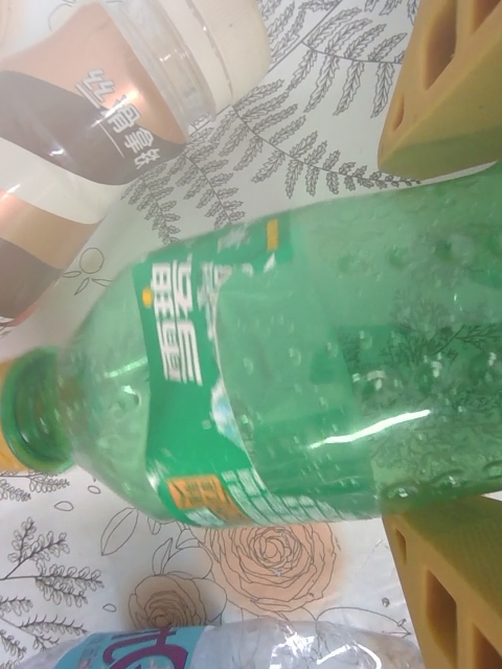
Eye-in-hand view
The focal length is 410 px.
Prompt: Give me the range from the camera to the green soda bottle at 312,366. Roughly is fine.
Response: Approximately 0.06 metres.

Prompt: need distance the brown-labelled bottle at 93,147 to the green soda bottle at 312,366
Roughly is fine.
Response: Somewhere around 0.07 metres.

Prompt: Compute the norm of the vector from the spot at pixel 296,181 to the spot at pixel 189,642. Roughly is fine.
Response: Around 0.12 metres, point to point.

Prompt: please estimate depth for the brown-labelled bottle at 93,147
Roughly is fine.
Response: The brown-labelled bottle at 93,147 sits about 0.09 metres away.

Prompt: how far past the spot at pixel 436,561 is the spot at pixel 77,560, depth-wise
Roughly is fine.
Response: 0.07 metres more distance.

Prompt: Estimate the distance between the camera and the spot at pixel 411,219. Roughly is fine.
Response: 0.07 metres, roughly.

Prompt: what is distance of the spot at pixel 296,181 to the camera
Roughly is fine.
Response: Around 0.11 metres.

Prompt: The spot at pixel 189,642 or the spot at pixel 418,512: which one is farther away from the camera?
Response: It would be the spot at pixel 189,642.

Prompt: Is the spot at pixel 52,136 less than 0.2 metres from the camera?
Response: Yes

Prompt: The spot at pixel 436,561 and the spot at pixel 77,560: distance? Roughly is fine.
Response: Somewhere around 0.12 metres.

